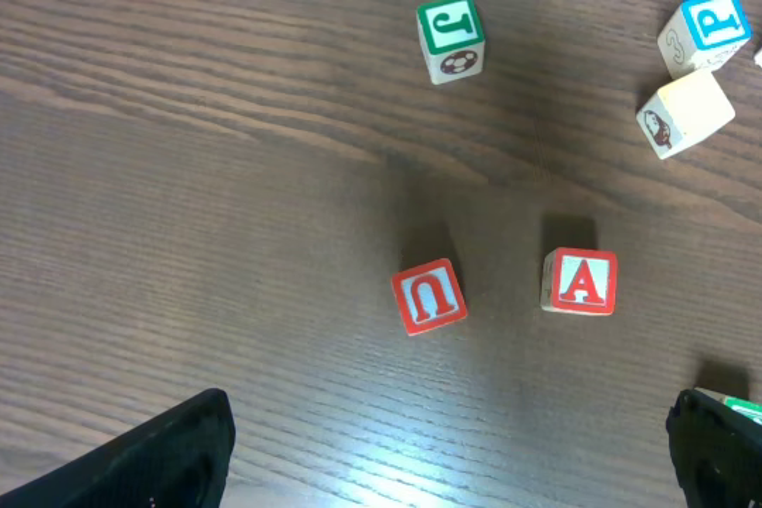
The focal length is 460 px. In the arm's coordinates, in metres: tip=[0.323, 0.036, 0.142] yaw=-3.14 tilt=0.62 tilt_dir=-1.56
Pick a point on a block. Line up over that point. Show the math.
Block: at (450, 33)
Going straight down, the gripper lands at: (445, 365)
Offset right in the picture: about 0.000 m
Offset up in the picture: about 0.170 m
Picture right, in the arm's axes = (cos(yaw), sin(yaw)) = (cos(-3.14), sin(-3.14)) = (-1.000, -0.002)
Picture up, in the arm's axes = (-sin(yaw), cos(yaw)) = (0.002, -1.000)
Move = offset right * picture right + offset up * picture up = 0.000 * (-1.000, -0.002) + 0.170 * (0.002, -1.000) = (0.000, -0.170) m
Goal = tip + move = (0.323, 0.036) + (0.000, -0.170) = (0.323, -0.134) m
Distance to move = sqrt(0.000^2 + (-0.170)^2) = 0.170 m
Lined up before moving (within 0.02 m)? 0.170 >= 0.02, so no
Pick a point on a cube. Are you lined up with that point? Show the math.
Cube: at (686, 112)
Going straight down, the gripper lands at: (445, 365)
Offset right in the picture: about 0.118 m
Offset up in the picture: about 0.128 m
Picture right, in the arm's axes = (cos(yaw), sin(yaw)) = (cos(-3.14), sin(-3.14)) = (-1.000, -0.002)
Picture up, in the arm's axes = (-sin(yaw), cos(yaw)) = (0.002, -1.000)
Move = offset right * picture right + offset up * picture up = 0.118 * (-1.000, -0.002) + 0.128 * (0.002, -1.000) = (-0.118, -0.128) m
Goal = tip + move = (0.323, 0.036) + (-0.118, -0.128) = (0.205, -0.092) m
Distance to move = sqrt((-0.118)^2 + (-0.128)^2) = 0.174 m
Lined up (within 0.02 m)? 0.174 >= 0.02, so no
